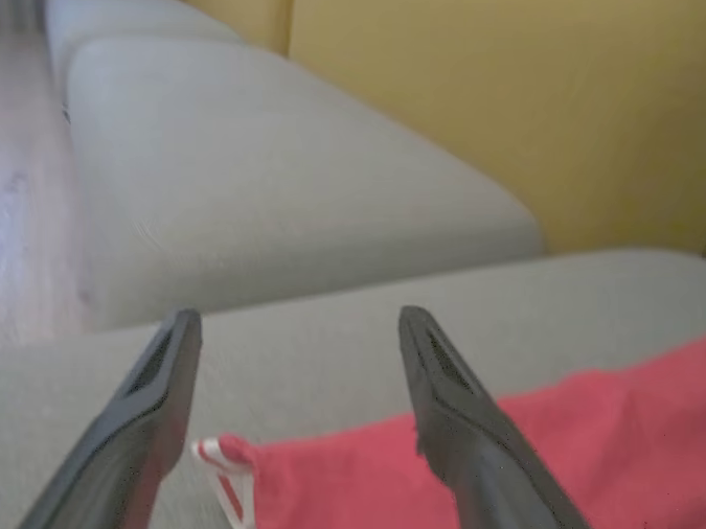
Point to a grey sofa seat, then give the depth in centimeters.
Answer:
(254,166), 62.1 centimeters

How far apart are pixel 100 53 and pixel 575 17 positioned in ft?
3.094

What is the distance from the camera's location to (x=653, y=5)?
0.648 m

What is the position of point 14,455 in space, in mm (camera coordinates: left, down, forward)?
(162, 92, 223)

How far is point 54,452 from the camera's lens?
0.229 m

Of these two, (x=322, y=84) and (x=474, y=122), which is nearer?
(x=474, y=122)

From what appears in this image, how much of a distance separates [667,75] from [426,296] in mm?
453

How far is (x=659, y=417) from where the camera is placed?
0.944ft

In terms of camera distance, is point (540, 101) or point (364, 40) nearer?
point (540, 101)

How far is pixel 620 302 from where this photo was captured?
18.43 inches

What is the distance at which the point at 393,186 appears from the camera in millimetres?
655

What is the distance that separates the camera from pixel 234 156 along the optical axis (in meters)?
0.639

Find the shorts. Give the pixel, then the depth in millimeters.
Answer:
(568, 450), 263 millimeters

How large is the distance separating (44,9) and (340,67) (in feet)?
8.160

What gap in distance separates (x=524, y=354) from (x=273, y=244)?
0.880ft

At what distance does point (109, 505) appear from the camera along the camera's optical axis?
0.060m

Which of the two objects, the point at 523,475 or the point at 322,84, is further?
the point at 322,84

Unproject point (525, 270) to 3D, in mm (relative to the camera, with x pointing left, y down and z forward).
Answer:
(-166, 6, 517)

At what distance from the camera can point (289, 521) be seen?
18.8 cm
